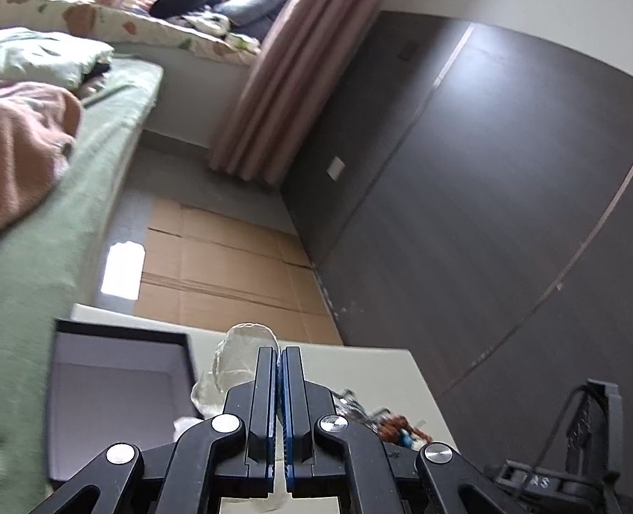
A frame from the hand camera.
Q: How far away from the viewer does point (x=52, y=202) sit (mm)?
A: 326 mm
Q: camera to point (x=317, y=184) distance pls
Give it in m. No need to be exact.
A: 1.54 m
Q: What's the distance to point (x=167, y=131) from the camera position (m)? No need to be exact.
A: 1.52 m
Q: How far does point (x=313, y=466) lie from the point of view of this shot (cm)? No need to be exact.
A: 7 cm
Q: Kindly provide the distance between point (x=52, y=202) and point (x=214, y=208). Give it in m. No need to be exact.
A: 1.08 m
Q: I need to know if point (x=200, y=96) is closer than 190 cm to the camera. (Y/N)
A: Y
